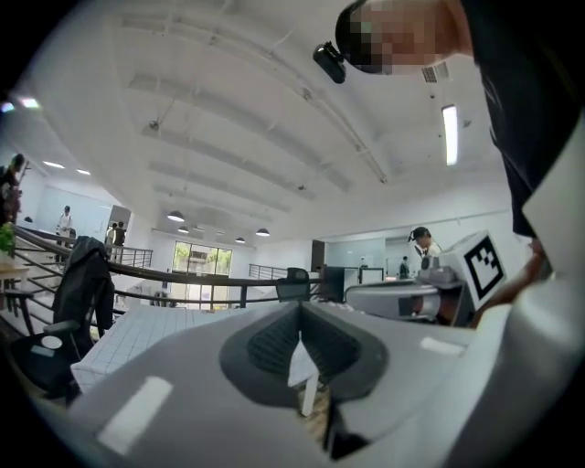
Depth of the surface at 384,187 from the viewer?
About 2.99 m.
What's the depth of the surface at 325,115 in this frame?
About 1.62 m.
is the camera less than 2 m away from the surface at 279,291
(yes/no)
Yes.
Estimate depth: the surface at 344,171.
About 3.12 m.
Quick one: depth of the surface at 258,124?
About 2.04 m.
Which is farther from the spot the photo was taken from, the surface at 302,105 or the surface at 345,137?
The surface at 345,137.
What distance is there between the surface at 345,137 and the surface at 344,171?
About 1.22 m.
